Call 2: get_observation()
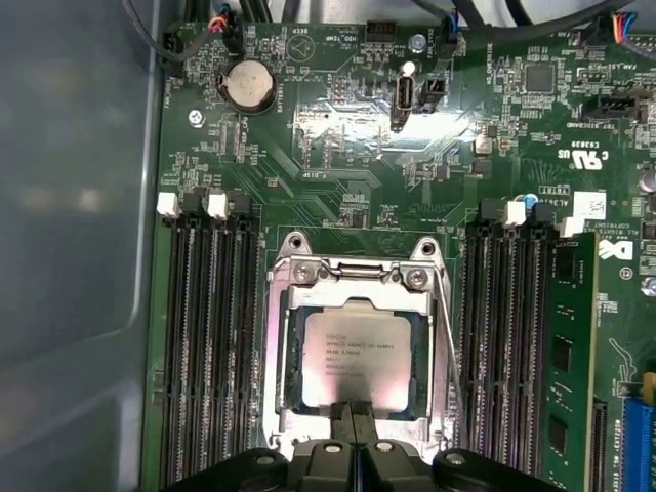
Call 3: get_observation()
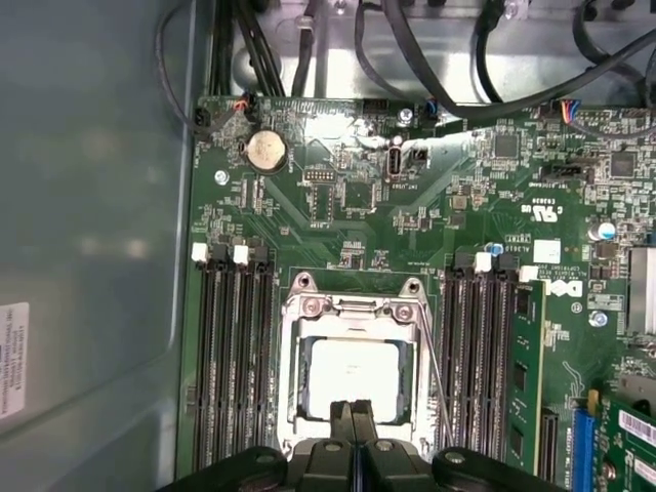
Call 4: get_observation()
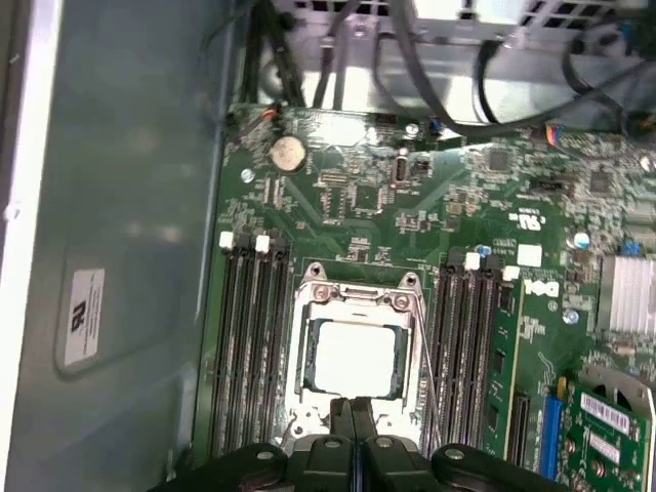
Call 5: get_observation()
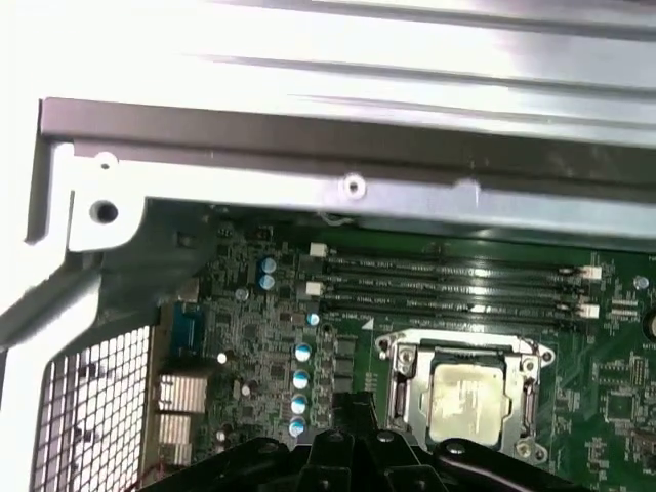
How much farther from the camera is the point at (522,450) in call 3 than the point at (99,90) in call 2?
4.1 cm
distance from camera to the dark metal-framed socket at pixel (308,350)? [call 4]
23.8 cm
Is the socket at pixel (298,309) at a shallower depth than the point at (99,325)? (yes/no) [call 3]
No
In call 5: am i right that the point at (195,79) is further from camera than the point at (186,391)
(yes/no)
Yes
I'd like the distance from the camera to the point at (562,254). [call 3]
20.6 cm
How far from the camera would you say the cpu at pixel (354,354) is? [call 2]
16.5 cm
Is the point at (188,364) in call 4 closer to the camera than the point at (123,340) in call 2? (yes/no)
No
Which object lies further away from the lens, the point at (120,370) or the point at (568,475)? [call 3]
The point at (568,475)
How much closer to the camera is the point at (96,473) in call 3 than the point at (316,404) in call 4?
8.2 cm
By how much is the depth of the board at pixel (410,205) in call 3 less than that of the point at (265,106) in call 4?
3.5 cm
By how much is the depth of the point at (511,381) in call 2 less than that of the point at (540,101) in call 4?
8.3 cm
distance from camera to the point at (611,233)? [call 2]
16.9 cm
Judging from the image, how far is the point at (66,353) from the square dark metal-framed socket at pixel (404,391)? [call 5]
17.5 cm
